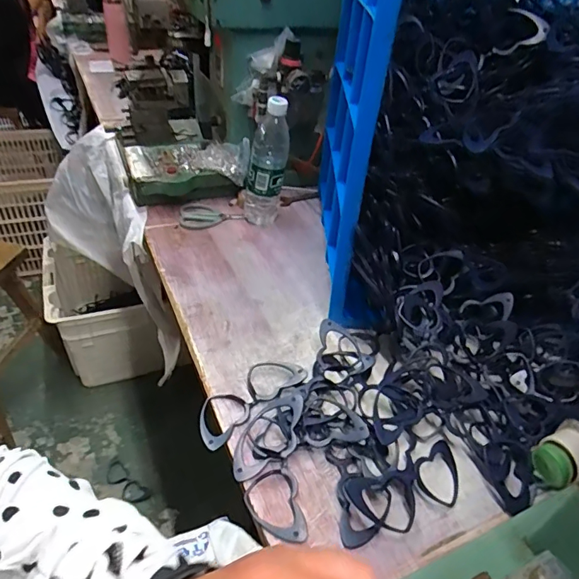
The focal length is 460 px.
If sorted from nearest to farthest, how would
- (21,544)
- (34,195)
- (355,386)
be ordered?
(21,544), (355,386), (34,195)

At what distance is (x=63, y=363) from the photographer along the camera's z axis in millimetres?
1451

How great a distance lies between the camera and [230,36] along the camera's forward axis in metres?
0.809

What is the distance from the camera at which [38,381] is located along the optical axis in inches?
57.05

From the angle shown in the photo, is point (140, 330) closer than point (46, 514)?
No

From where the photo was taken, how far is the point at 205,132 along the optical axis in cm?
99.1

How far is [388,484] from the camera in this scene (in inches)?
18.77

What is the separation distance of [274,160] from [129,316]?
2.284 ft

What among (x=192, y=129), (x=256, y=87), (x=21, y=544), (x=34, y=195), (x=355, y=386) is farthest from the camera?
(x=34, y=195)

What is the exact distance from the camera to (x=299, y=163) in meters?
0.985

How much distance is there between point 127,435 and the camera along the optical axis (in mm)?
1344

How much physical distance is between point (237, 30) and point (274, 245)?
0.380 meters

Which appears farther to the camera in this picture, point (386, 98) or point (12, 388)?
point (12, 388)

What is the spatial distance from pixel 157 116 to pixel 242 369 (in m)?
0.693

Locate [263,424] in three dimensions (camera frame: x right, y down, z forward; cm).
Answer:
(-3.0, 15.9, 54.3)

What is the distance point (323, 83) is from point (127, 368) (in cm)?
101.5

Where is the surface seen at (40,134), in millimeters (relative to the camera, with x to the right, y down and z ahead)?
(-1020, -633, 1887)

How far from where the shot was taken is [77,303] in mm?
1678

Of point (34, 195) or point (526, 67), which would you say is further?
point (34, 195)

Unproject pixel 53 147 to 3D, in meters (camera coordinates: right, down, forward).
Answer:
(-0.986, -0.594, 1.926)

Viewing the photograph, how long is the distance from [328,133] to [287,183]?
0.165 metres

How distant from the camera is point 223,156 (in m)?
0.899

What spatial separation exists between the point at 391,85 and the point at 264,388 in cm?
41.9
